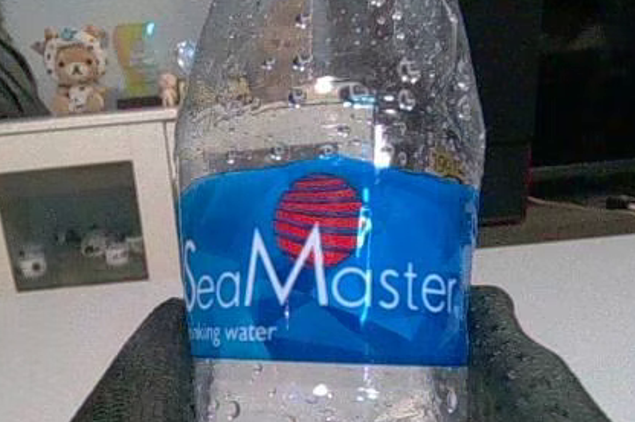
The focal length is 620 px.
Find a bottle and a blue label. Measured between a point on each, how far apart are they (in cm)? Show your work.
Bottle: pixel (330, 130), depth ≈ 8.1 cm
Blue label: pixel (330, 259), depth ≈ 7.7 cm
Difference across the image ≈ 1.7 cm
Depth difference = 8.1 − 7.7 = 0.4 cm
Distance = √(difference across the image² + depth difference²) = √(1.7² + 0.4²) = 1.7 cm
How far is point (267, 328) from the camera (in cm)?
7.9
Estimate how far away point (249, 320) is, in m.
0.080
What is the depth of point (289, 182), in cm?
7.9
